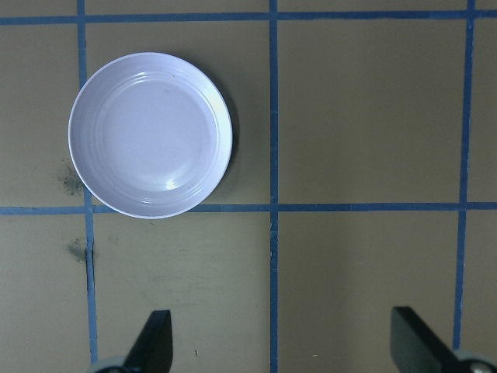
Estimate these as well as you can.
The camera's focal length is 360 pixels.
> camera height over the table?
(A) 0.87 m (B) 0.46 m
(B) 0.46 m
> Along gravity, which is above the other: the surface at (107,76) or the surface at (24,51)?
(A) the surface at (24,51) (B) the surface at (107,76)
(B) the surface at (107,76)
